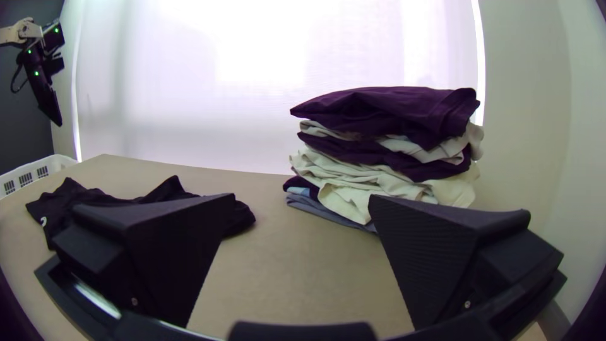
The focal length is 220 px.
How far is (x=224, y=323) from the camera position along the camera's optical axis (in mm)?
149

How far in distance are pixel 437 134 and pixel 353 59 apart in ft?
1.30

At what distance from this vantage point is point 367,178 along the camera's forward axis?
0.33 metres

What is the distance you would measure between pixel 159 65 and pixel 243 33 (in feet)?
1.10

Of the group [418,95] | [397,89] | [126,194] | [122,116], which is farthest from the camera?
[122,116]

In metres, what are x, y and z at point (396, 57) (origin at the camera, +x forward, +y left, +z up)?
(0.540, -0.264, 0.247)

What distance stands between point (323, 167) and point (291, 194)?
9.4 centimetres

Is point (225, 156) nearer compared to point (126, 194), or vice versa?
point (126, 194)

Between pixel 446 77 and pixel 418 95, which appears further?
pixel 446 77

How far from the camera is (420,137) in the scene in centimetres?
25.3

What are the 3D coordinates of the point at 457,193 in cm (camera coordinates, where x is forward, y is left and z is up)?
(24.0, -21.4, -6.7)

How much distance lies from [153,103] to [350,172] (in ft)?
2.30

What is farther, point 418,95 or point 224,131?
point 224,131

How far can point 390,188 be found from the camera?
0.30m

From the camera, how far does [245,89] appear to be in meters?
0.60

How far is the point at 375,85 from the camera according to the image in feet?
1.85

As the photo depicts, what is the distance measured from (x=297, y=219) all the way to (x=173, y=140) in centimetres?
54.2

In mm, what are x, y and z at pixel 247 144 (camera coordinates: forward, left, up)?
(628, 165, 2)

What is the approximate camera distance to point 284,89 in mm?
588

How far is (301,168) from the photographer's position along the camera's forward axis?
41.9 cm

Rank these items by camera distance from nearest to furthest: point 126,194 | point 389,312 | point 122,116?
1. point 389,312
2. point 126,194
3. point 122,116

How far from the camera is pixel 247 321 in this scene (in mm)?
157

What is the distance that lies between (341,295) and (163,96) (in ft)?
2.47
